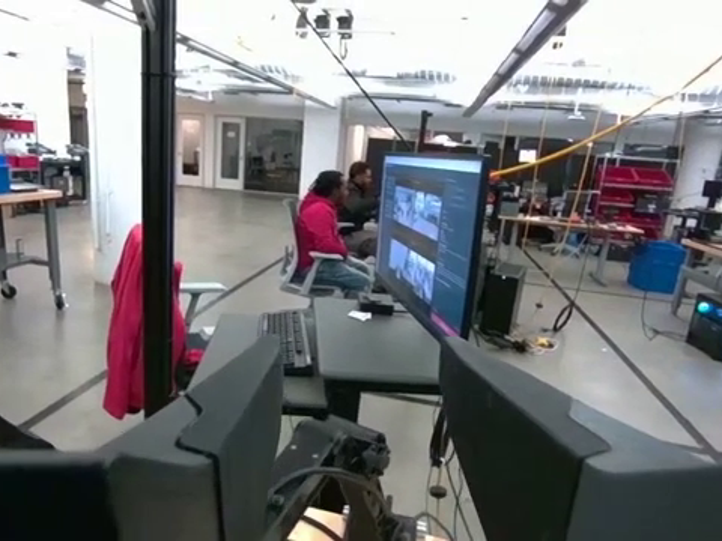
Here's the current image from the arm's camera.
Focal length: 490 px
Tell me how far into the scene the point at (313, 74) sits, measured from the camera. 528.4 cm
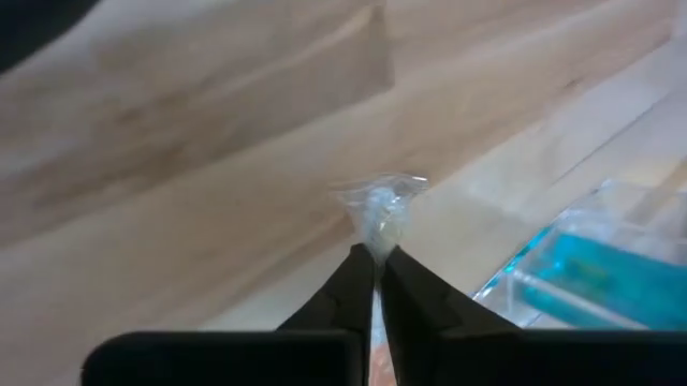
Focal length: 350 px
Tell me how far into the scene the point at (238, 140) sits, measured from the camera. 9.5 cm
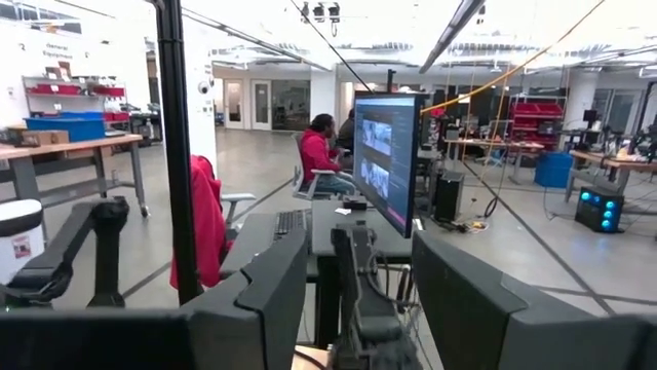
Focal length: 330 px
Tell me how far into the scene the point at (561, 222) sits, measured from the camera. 431.3 cm
